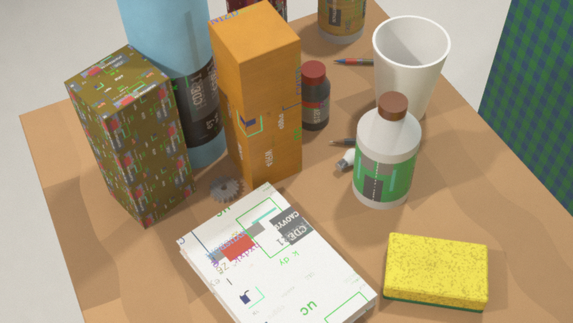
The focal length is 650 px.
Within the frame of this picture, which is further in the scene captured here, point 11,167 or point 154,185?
point 11,167

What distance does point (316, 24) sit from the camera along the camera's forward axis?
0.960 meters

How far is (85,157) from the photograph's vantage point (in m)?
0.817

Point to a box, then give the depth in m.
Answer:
[259,91], 0.652 m

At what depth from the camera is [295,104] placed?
69.6 centimetres

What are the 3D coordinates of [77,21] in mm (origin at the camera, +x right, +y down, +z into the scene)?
(-627, -420, 1961)

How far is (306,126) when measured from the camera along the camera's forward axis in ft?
2.718

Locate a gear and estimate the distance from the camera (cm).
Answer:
[226, 193], 76.5 cm

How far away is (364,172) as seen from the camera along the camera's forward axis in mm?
719

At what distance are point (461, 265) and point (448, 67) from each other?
1.208m

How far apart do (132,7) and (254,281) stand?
29.9cm

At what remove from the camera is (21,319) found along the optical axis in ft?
4.507

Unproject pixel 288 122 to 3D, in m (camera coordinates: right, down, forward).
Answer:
(0.002, -0.042, 0.713)

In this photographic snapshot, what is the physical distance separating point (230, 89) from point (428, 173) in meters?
0.270

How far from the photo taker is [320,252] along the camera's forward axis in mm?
698

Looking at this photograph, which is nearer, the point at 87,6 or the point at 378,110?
the point at 378,110

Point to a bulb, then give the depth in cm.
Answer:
(346, 160), 78.3 cm

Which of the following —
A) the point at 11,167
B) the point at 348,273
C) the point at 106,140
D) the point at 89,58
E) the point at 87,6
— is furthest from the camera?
the point at 87,6

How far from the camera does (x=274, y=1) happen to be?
30.87 inches

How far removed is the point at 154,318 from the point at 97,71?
10.20 inches
